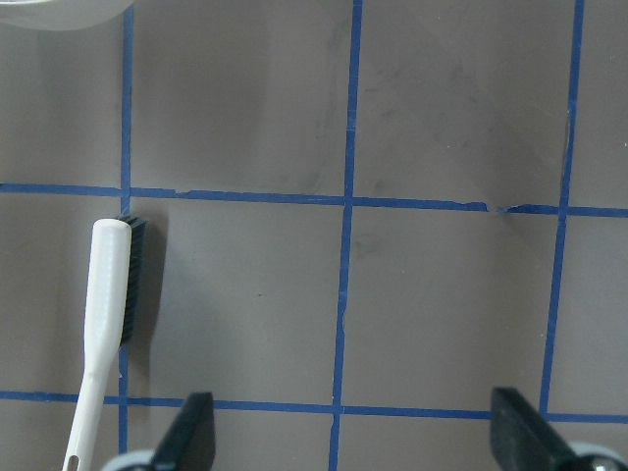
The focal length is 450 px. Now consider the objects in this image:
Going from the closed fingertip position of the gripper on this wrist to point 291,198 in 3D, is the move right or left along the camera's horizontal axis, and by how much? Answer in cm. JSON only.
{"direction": "left", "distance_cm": 4.2}

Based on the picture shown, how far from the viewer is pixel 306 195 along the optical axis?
0.497m

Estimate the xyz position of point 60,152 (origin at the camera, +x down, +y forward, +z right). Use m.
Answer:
(-0.086, 0.490, -0.281)

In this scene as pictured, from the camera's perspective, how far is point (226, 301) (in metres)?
0.508

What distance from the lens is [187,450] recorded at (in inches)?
4.51

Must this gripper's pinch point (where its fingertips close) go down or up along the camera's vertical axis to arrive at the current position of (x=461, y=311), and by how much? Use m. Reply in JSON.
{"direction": "down", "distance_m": 0.029}

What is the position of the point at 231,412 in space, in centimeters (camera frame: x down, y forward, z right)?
(20.7, 52.0, -10.2)

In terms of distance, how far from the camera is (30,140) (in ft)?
1.602

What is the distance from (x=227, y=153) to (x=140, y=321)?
21.2 cm

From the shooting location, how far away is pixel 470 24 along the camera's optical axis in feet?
1.574

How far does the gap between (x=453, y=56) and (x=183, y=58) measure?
288 mm

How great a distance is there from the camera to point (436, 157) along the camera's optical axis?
0.493 m

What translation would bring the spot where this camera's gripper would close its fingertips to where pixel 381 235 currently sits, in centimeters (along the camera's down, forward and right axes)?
(-5.6, 34.1, 5.7)

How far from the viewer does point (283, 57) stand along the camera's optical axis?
1.583ft

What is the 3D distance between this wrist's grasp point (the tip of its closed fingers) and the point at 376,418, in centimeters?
39.6

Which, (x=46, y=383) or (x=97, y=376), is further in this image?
(x=46, y=383)

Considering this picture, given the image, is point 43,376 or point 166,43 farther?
point 43,376

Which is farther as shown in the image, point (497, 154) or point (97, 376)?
point (497, 154)

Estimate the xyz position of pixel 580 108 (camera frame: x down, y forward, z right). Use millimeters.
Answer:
(-134, 488, 281)

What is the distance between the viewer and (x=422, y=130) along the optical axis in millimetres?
490

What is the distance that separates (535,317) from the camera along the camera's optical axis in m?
0.509

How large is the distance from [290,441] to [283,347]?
111 millimetres

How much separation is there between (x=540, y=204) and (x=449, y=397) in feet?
0.786

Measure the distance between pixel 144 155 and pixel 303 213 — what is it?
183mm

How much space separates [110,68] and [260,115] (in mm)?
166
